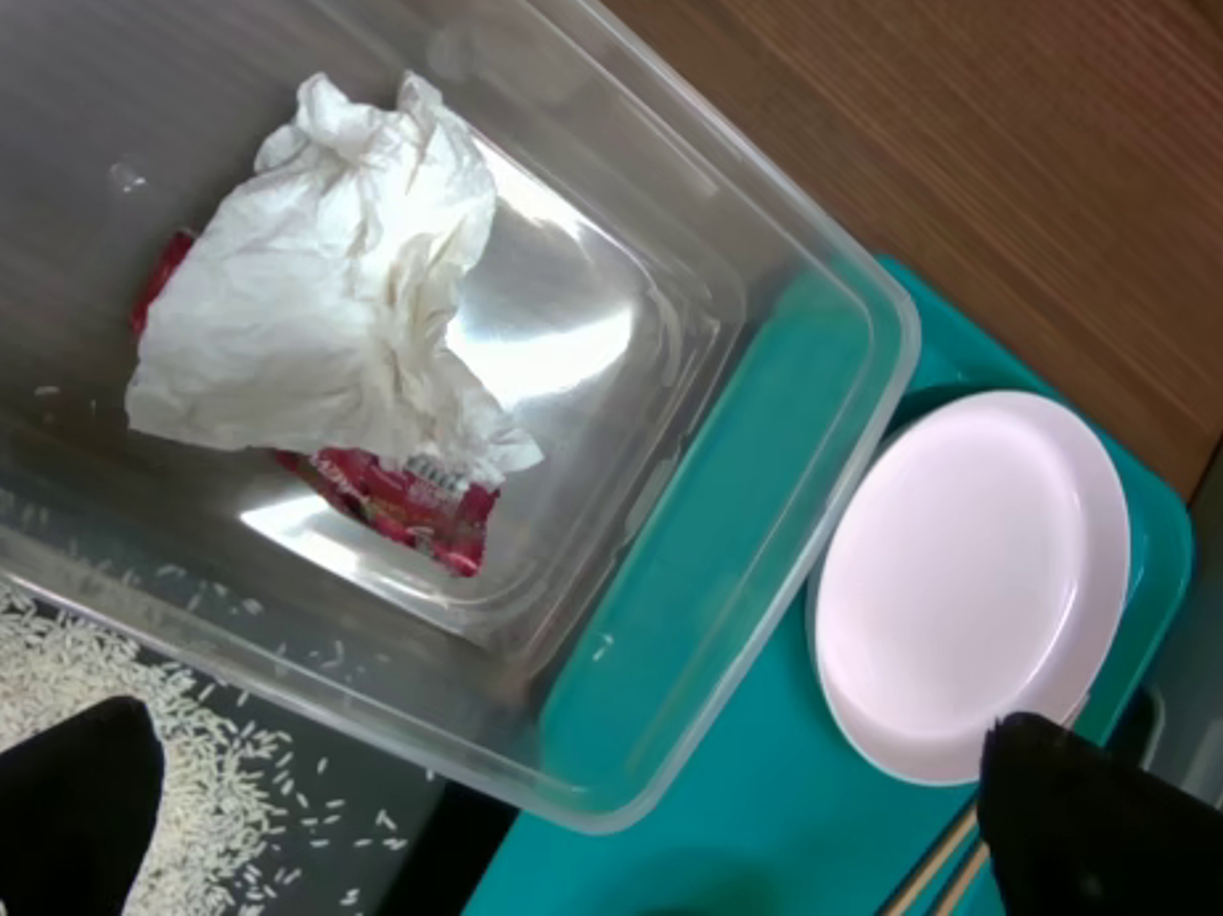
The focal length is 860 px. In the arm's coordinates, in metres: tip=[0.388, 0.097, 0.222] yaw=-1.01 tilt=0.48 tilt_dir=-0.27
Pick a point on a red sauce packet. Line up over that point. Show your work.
Red sauce packet: at (422, 506)
Going straight down, the gripper lands at: (362, 472)
Gap right in the picture ≈ 0.019 m
Gap up in the picture ≈ -0.013 m
Picture right, in the arm's axes = (cos(yaw), sin(yaw)) = (cos(-1.01), sin(-1.01)) = (0.532, -0.847)
Picture up, in the arm's axes = (-sin(yaw), cos(yaw)) = (0.847, 0.532)
Move = gap right × picture right + gap up × picture up = 0.019 × (0.532, -0.847) + (-0.013) × (0.847, 0.532) = (-0.001, -0.023) m
Target = tip + move = (0.388, 0.097) + (-0.001, -0.023) = (0.387, 0.074) m
Length of the move = √((-0.001)² + (-0.023)²) = 0.023 m
Already lined up (within 0.02 m)? 0.023 ≥ 0.02, so no
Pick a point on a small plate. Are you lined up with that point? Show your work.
Small plate: at (970, 586)
Going straight down, the gripper lands at: (362, 472)
Gap right in the picture ≈ 0.291 m
Gap up in the picture ≈ -0.080 m
Picture right, in the arm's axes = (cos(yaw), sin(yaw)) = (cos(-1.01), sin(-1.01)) = (0.532, -0.847)
Picture up, in the arm's axes = (-sin(yaw), cos(yaw)) = (0.847, 0.532)
Move = gap right × picture right + gap up × picture up = 0.291 × (0.532, -0.847) + (-0.080) × (0.847, 0.532) = (0.087, -0.289) m
Target = tip + move = (0.388, 0.097) + (0.087, -0.289) = (0.475, -0.192) m
Length of the move = √(0.087² + (-0.289)²) = 0.302 m
Lined up (within 0.02 m)? 0.302 ≥ 0.02, so no
